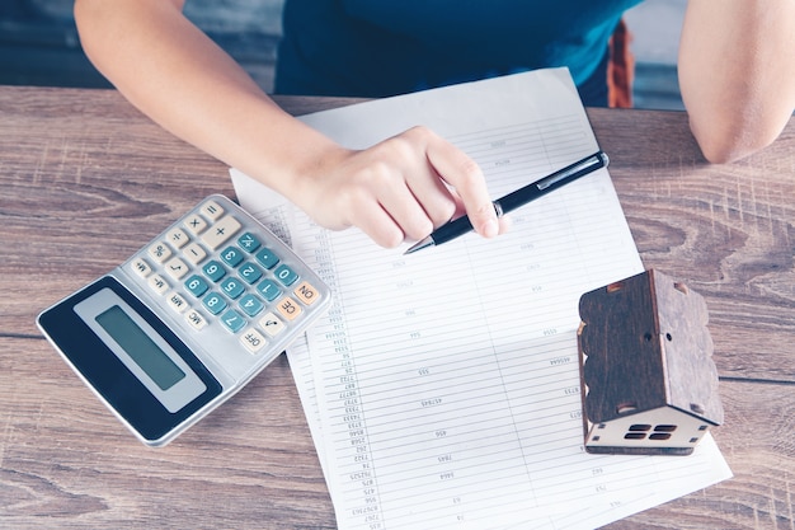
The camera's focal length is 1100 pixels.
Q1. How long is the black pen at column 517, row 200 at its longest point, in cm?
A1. Maybe 13.3 cm.

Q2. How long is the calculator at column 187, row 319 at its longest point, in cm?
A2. Maybe 14.2 cm.

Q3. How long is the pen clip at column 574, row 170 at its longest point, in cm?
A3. Maybe 4.5 cm.

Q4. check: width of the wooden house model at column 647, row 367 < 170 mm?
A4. yes

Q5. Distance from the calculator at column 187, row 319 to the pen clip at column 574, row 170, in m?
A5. Straight line: 0.246 m.

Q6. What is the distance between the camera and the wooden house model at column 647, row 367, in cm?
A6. 56.6 cm.

